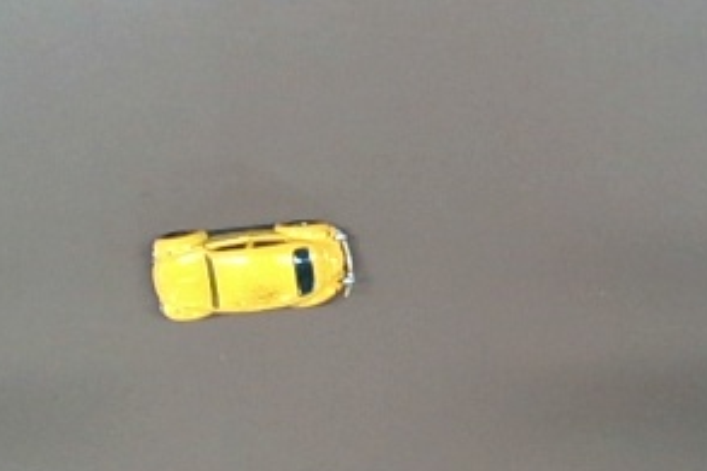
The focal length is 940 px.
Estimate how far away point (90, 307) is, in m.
0.537
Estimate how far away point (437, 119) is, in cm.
51.2
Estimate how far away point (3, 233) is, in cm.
53.0
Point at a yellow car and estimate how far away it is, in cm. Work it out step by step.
Location: (290, 264)
Endpoints: (153, 279), (352, 257)
Size in pixels = sqrt((352 - 153)^2 + (279 - 257)^2) = 200 px
Actual size ≈ 10.9 cm
Depth = focal length * actual size / size in pixels = 940 * 10.9 / 200 = 51.2 cm
